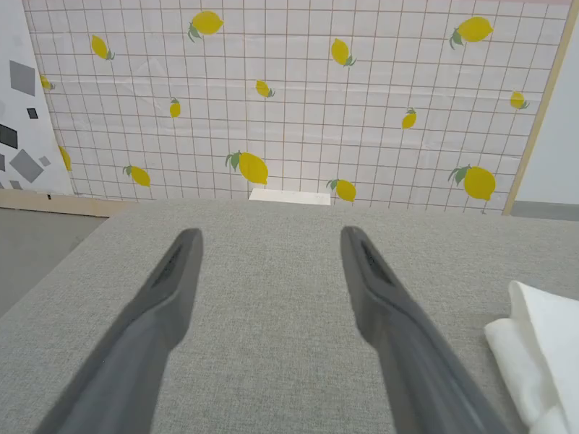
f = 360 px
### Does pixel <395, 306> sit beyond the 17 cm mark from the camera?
no

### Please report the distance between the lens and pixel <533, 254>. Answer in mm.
365 mm

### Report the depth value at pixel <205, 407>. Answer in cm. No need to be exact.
22 cm

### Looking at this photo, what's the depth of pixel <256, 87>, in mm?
861 mm

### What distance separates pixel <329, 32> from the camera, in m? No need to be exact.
0.80 m

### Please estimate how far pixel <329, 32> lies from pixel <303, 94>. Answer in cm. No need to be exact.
14 cm

